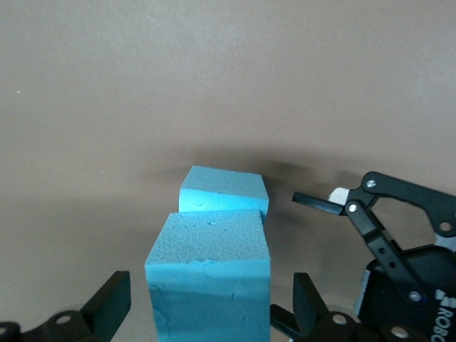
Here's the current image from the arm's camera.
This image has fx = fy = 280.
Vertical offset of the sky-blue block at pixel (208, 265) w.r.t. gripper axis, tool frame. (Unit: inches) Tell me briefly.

1.0 in up in the wrist view.

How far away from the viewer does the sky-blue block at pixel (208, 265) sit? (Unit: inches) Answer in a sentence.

It's roughly 4.7 in from the lens.

